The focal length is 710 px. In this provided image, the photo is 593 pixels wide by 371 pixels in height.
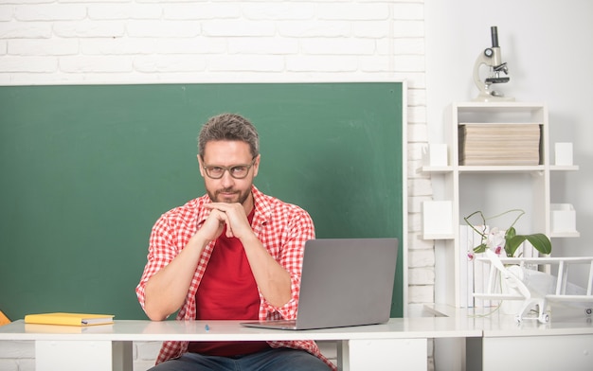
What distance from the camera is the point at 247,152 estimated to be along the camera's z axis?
246 cm

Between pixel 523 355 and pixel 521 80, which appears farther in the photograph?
pixel 521 80

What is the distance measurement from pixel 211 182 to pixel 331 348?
106 cm

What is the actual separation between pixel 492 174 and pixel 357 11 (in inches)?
36.9

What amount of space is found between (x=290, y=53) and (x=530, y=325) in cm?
158

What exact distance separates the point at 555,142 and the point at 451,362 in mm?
1074

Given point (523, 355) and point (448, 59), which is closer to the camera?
point (523, 355)

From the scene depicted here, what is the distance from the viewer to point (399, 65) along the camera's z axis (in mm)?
3162

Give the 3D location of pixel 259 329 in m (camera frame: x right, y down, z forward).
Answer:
(-0.11, 0.41, 2.02)

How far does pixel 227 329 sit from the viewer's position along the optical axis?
204cm

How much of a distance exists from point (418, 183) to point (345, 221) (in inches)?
14.6

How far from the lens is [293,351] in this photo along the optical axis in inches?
90.4

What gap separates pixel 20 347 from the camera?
9.95 feet

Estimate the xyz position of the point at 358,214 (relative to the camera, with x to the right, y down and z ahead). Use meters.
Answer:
(0.27, 0.12, 3.08)

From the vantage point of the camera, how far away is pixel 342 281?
200 cm

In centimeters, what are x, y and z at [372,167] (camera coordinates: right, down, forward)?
(33, -8, 308)

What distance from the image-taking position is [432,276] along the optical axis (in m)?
3.12

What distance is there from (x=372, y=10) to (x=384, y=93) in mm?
387

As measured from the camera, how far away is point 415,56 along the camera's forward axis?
3.17 m

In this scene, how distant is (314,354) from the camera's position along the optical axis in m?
2.37
